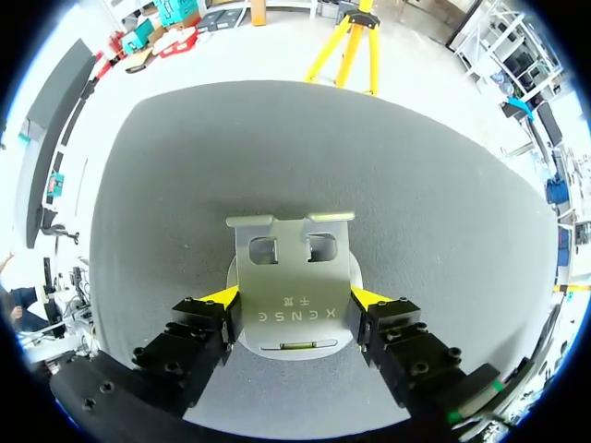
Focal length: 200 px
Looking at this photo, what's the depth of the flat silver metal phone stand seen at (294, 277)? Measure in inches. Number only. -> 3.9
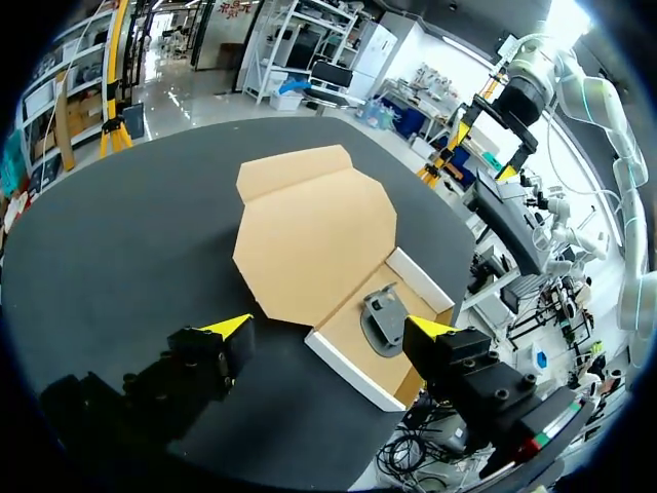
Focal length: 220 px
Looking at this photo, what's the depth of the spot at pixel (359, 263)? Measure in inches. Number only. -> 10.5
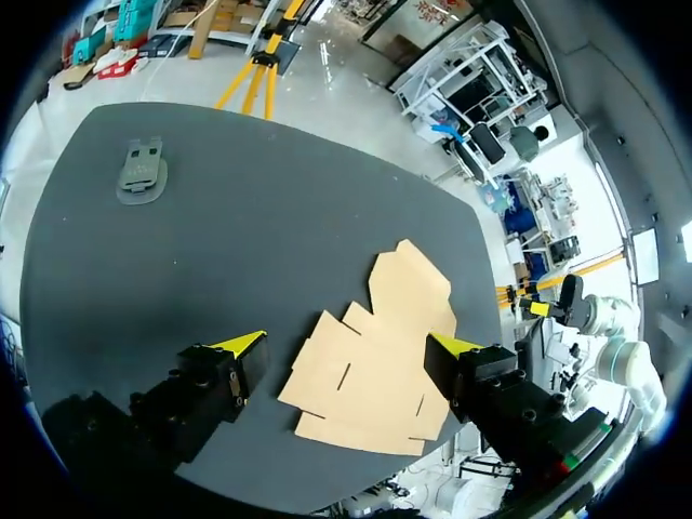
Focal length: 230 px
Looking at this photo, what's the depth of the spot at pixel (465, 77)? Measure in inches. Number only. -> 73.4
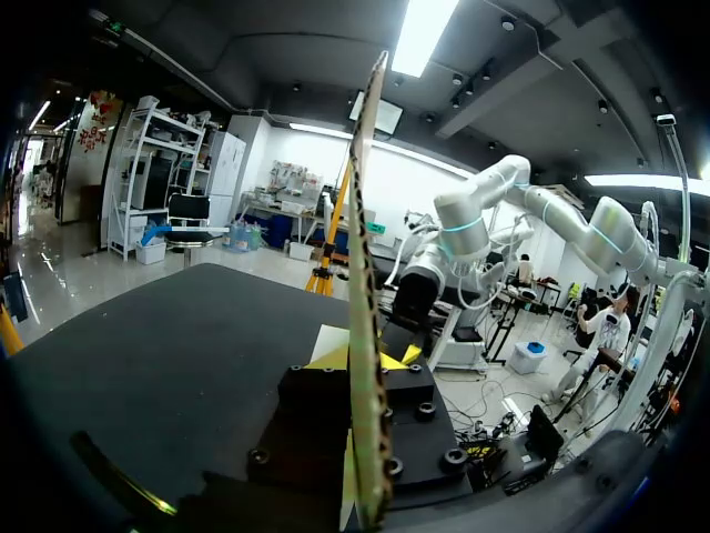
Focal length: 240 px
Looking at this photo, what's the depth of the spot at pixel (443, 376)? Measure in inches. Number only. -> 63.5
